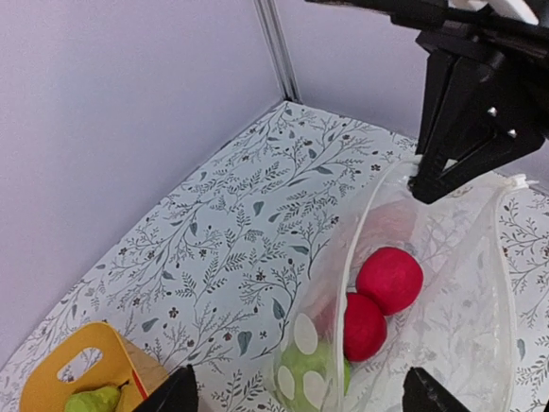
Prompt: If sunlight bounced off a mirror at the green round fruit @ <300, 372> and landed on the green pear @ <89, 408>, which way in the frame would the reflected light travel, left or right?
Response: left

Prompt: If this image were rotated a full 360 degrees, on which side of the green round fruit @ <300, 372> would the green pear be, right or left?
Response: left

